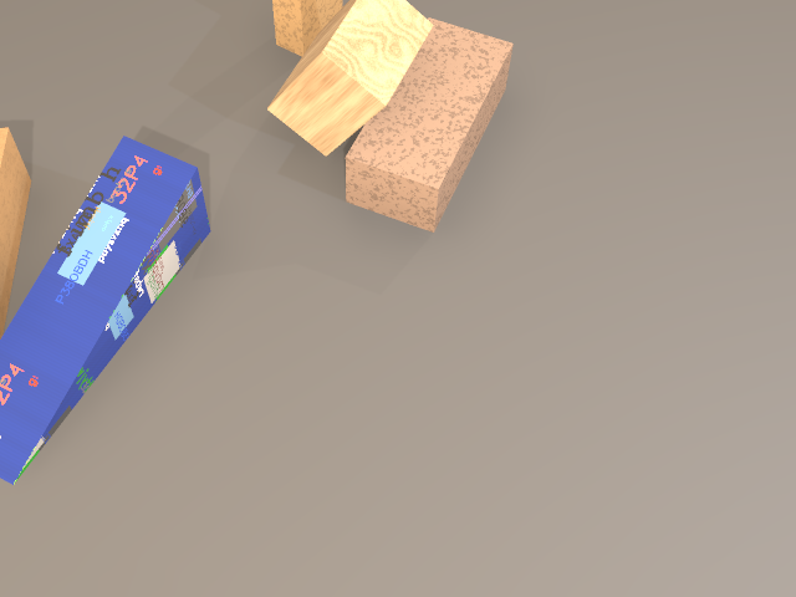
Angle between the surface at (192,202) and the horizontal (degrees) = 90
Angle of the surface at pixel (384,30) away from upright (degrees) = 57
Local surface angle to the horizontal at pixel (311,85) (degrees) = 90
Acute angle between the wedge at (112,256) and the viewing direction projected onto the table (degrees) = 24
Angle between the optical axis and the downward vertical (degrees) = 33
